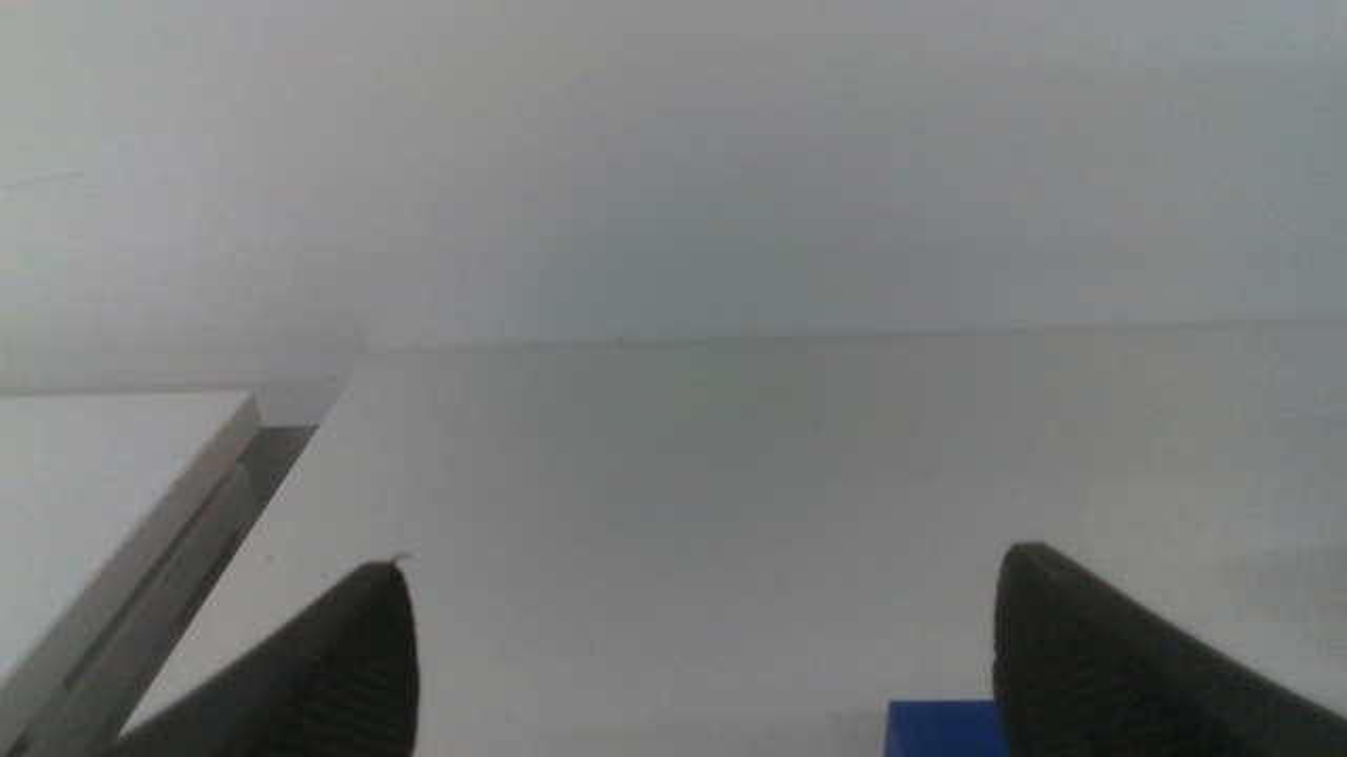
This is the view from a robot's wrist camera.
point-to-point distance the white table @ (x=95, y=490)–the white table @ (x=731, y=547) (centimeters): 33
